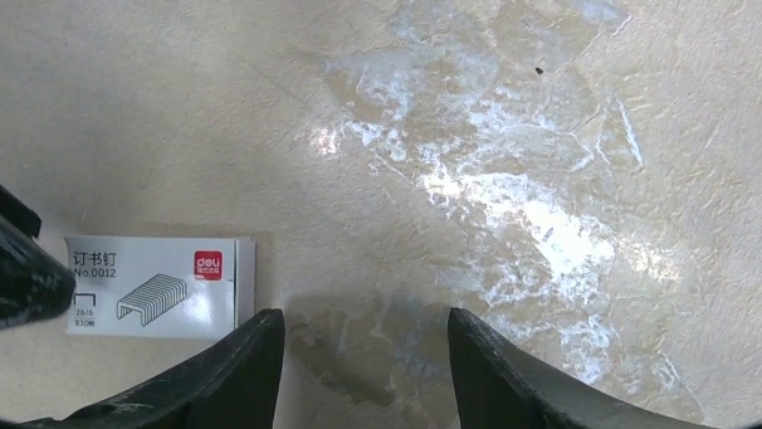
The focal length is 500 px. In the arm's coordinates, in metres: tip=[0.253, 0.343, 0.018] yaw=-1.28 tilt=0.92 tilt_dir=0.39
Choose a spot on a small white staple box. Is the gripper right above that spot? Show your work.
Small white staple box: at (142, 286)
Going straight down, the gripper lands at: (367, 319)
Offset right in the image: about -0.064 m
Offset up in the image: about 0.011 m
Image right, in the arm's axes = (cos(yaw), sin(yaw)) = (cos(-1.28), sin(-1.28)) = (0.287, -0.958)
Image up, in the arm's axes = (-sin(yaw), cos(yaw)) = (0.958, 0.287)
Move = offset right * image right + offset up * image up = -0.064 * (0.287, -0.958) + 0.011 * (0.958, 0.287) = (-0.008, 0.064) m
New position = tip + move = (0.253, 0.343) + (-0.008, 0.064) = (0.245, 0.407) m
Length of the move = sqrt((-0.008)^2 + 0.064^2) = 0.064 m
Lined up (within 0.02 m)? 0.064 >= 0.02, so no
